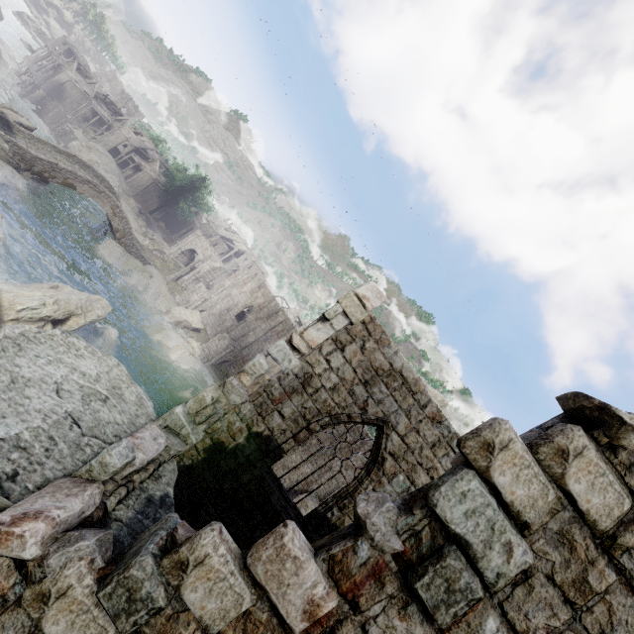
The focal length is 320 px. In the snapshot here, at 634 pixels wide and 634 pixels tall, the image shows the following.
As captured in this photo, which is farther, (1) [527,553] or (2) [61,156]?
(2) [61,156]

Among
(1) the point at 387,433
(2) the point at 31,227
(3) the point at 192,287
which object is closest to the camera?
(1) the point at 387,433

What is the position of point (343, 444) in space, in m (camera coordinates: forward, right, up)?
(30.45, 2.52, -12.23)

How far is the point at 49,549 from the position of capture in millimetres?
2109

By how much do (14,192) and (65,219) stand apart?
702cm

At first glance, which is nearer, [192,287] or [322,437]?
[322,437]

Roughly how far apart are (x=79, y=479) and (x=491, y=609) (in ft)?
10.8

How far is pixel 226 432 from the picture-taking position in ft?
24.9

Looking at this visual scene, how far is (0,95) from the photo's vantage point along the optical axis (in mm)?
39844

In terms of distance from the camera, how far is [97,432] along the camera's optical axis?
3432mm

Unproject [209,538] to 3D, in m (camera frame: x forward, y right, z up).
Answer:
(2.09, -0.71, -1.46)

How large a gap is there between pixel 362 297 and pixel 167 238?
59.9 m

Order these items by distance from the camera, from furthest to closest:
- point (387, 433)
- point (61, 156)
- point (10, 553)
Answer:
1. point (61, 156)
2. point (387, 433)
3. point (10, 553)

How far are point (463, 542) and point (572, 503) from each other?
2.72 ft

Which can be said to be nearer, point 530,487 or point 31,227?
point 530,487

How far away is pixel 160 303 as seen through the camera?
121 feet

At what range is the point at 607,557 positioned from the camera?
2.20 meters

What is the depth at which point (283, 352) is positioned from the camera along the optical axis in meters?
5.86

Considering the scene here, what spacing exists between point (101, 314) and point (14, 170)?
56.8ft

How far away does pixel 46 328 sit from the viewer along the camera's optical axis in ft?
51.9

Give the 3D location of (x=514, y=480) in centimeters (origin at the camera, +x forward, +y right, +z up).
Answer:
(216, 135, -112)

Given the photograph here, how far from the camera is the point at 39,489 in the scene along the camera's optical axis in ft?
8.10

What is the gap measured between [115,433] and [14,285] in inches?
710
